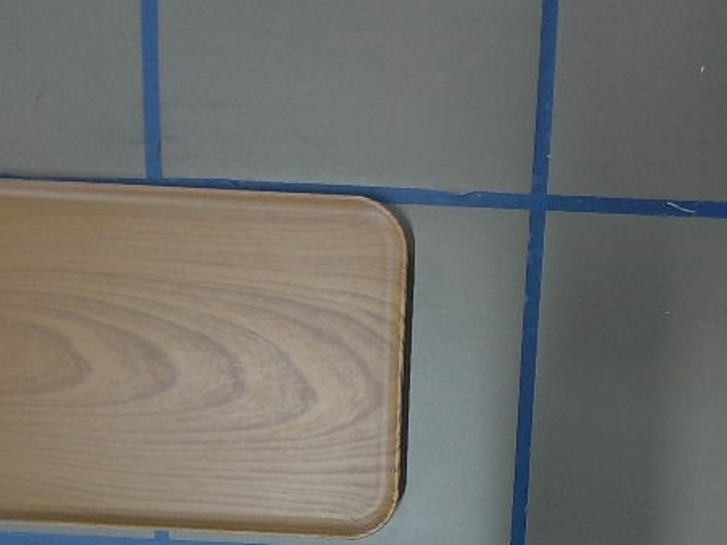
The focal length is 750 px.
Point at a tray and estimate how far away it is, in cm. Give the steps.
Pixel: (176, 357)
Endpoints: (165, 525), (182, 188)
Size in pixels = √((182 − 165)² + (525 − 188)²) = 337 px
True size ≈ 22.5 cm
Distance = focal length × true size / size in pixels = 750 × 22.5 / 337 = 50.1 cm
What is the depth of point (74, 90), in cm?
46.5
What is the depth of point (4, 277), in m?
0.48
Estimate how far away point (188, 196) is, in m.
0.47
